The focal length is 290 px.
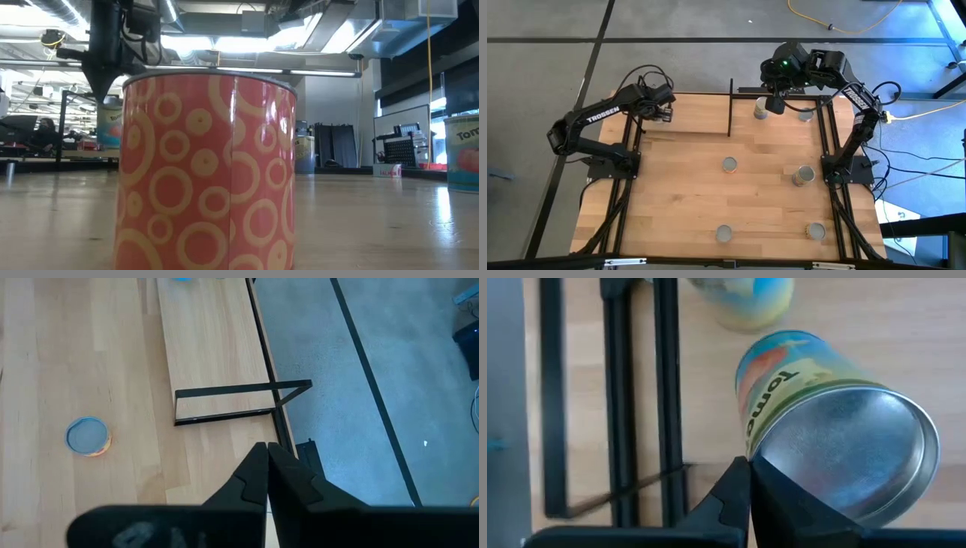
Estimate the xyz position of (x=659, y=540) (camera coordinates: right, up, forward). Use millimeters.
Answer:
(-8, -15, 35)

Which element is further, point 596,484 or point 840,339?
point 596,484

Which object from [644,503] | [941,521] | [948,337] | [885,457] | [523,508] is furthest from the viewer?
[523,508]

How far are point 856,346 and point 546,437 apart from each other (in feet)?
0.659

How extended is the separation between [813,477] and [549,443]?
11.0 cm

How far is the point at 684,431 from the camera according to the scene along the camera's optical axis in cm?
23.9

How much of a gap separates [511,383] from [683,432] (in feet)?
5.156

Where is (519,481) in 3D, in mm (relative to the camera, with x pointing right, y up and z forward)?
(-1027, -341, 1388)

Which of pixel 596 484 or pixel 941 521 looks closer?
pixel 941 521

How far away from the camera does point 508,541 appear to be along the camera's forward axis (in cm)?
139.8

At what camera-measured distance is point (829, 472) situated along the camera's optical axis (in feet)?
0.419

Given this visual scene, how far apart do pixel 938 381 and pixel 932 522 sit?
0.398 ft

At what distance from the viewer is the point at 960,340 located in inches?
7.77

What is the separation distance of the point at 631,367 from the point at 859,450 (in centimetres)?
23.7

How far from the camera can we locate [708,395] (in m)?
0.235

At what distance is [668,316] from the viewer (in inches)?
10.71

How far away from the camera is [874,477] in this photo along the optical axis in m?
0.127

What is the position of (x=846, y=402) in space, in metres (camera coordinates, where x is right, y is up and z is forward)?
(0.049, 0.004, 0.120)

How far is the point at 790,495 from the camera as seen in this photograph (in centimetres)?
7.3

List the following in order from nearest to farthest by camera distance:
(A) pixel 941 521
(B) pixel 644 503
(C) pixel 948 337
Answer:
(C) pixel 948 337, (A) pixel 941 521, (B) pixel 644 503

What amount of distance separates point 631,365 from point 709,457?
0.435 feet

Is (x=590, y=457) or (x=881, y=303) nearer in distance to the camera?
(x=881, y=303)

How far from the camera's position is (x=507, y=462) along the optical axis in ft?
4.617
